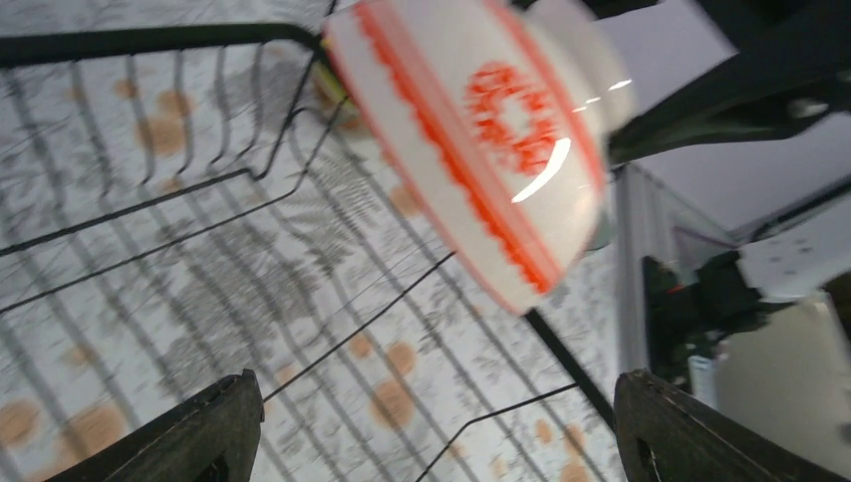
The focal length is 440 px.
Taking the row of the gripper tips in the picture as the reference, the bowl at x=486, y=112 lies above it.
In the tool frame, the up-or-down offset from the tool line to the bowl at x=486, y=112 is 56 mm up.
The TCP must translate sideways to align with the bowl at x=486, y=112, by 11 mm to the right.
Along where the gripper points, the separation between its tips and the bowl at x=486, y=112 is 28 mm.
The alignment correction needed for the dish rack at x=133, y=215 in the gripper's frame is 233 mm to the left and 52 mm down.
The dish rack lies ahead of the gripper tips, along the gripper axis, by 236 mm.
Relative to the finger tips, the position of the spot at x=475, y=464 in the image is lower.
